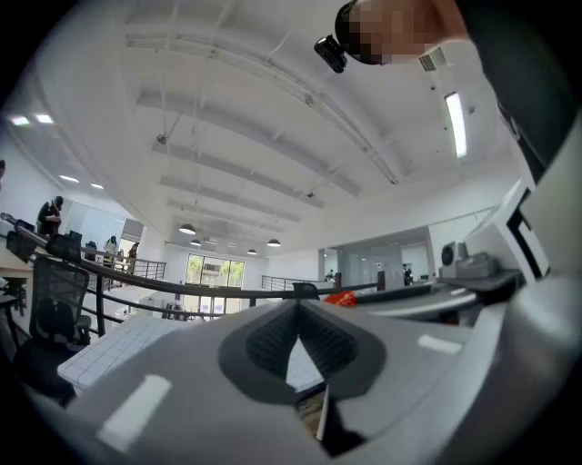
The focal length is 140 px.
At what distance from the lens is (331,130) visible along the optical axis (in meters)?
2.176

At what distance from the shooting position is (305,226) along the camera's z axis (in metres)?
5.714

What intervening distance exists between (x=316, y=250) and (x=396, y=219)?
2932 millimetres

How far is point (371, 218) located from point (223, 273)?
634.7 centimetres

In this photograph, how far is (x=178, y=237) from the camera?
17.014 ft

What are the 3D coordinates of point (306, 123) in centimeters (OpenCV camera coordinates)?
(23.7, -198.4, 208.3)

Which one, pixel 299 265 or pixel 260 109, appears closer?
pixel 260 109

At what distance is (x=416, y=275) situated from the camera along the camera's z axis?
3.949 metres

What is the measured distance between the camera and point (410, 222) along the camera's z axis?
2.752 metres

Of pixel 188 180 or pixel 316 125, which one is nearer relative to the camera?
pixel 316 125

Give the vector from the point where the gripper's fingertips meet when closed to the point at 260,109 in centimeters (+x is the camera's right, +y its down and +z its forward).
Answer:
(-57.5, -215.6, 172.2)

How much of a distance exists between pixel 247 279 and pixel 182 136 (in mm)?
5810

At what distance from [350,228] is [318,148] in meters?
2.581

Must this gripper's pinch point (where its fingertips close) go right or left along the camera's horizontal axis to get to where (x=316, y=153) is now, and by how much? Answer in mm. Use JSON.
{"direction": "right", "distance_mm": 507}

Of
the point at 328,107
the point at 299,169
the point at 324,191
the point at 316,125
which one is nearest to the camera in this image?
the point at 328,107

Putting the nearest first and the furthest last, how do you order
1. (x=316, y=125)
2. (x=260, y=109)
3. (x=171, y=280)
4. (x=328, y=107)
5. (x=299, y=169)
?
1. (x=328, y=107)
2. (x=260, y=109)
3. (x=316, y=125)
4. (x=299, y=169)
5. (x=171, y=280)

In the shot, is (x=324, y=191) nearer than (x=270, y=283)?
Yes

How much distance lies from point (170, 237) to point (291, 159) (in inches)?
247.38

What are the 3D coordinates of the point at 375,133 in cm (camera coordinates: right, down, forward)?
(147.2, -178.9, 194.5)

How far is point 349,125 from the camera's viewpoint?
1772mm

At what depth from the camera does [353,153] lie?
2621mm

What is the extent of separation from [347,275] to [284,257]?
2.884 metres

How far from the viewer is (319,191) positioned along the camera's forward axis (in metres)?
4.138

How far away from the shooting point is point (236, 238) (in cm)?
646.9

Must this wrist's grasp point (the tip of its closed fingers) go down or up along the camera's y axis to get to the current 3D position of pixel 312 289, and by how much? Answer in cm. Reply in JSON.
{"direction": "down", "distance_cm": 56.9}

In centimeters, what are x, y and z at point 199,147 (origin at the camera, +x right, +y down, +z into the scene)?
(-223.7, -202.1, 256.4)

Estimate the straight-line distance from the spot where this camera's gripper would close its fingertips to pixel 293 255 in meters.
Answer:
5.815
